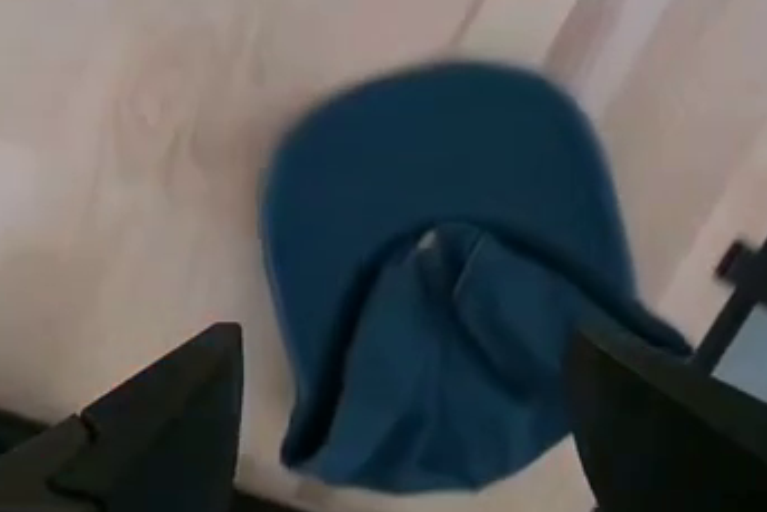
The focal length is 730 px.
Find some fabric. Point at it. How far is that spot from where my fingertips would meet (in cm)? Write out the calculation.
Where the fingertips would meet: at (399, 347), depth ~ 11.0 cm
Fabric: at (443, 231), depth ~ 35.6 cm
Forward = object depth - fingertip depth = 35.6 - 11.0 = 24.6 cm
Right of the fingertips ~ 4.4 cm
Down from the fingertips ~ -1.4 cm
Straight-line distance = sqrt(forward**2 + right**2 + down**2) = sqrt(24.6**2 + 4.4**2 + (-1.4)**2) = 25.0 cm
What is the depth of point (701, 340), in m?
0.44
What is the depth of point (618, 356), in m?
0.09
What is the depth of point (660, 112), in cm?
38.8
